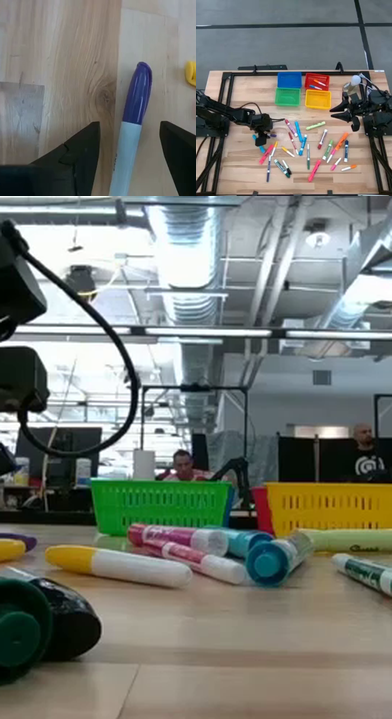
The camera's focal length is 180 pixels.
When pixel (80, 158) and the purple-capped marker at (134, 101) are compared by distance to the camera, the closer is pixel (80, 158).
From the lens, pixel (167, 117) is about 5 in away.
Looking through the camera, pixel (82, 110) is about 4 in away.
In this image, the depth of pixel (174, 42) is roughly 5 in.
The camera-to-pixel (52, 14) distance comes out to 4 in.
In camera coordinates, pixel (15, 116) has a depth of 4 in.
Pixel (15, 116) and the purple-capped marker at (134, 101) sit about 3 in from each other.
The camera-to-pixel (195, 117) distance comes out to 5 in.
